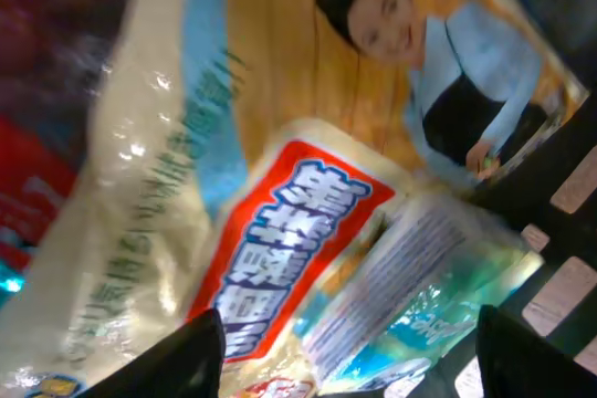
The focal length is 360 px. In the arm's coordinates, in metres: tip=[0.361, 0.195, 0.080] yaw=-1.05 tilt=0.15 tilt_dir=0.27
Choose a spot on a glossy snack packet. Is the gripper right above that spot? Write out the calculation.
Glossy snack packet: pixel (297, 222)
Spot straight below the gripper: (347, 278)
Gap right in the image ~ -0.014 m
Gap up in the image ~ 0.024 m
Image right, in the arm's axes = (cos(yaw), sin(yaw)) = (cos(-1.05), sin(-1.05)) = (0.498, -0.867)
Image up, in the arm's axes = (-sin(yaw), cos(yaw)) = (0.867, 0.498)
Move = gap right * image right + gap up * image up = -0.014 * (0.498, -0.867) + 0.024 * (0.867, 0.498) = (0.014, 0.024) m
Goal = tip + move = (0.361, 0.195) + (0.014, 0.024) = (0.375, 0.219) m
Length of the move = sqrt(0.014**2 + 0.024**2) = 0.028 m
Lined up (within 0.02 m)? 0.028 >= 0.02, so no
